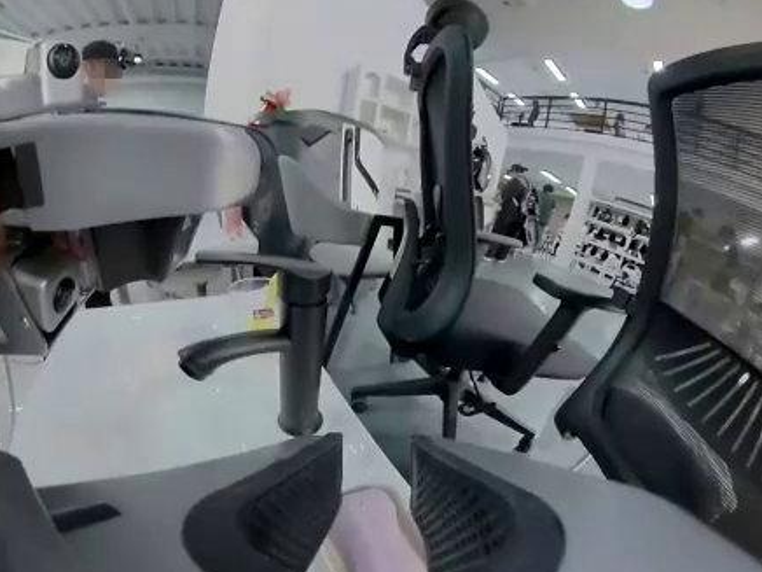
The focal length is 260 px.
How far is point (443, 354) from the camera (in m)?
0.556
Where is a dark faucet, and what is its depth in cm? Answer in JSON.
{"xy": [306, 282], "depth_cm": 19.0}
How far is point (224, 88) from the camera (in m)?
1.060
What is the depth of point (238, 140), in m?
0.063
